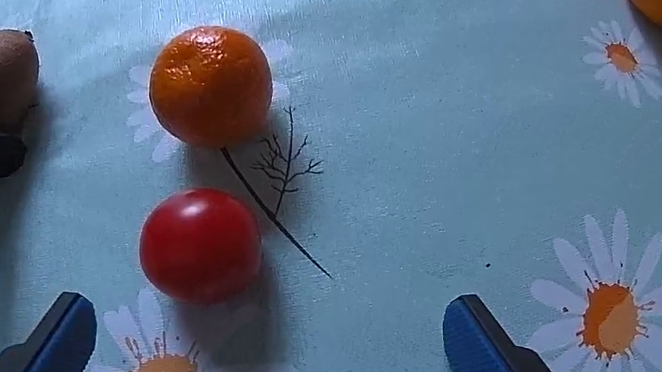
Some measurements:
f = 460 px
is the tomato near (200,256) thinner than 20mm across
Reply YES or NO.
NO
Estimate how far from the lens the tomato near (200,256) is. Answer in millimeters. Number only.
111
